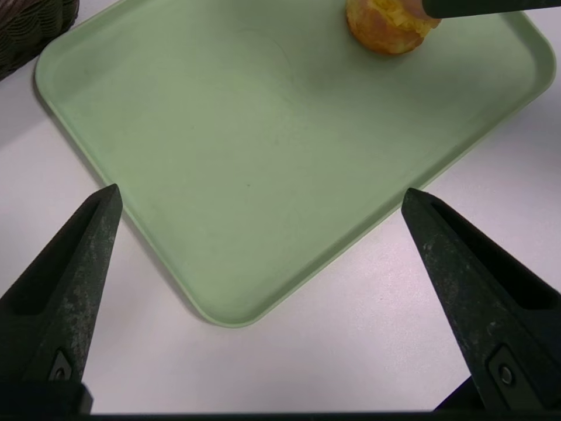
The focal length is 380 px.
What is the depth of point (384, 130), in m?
0.317
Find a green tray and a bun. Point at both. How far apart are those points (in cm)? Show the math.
Green tray: at (263, 132), depth ≈ 31.0 cm
Bun: at (387, 30), depth ≈ 29.4 cm
Offset in the image plane ≈ 12.4 cm
Depth offset = 31.0 - 29.4 = 1.6 cm
Total distance = √(offset in the image plane² + depth offset²) = √(12.4² + 1.6²) = 12.5 cm
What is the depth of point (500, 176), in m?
0.319
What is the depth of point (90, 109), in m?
0.304
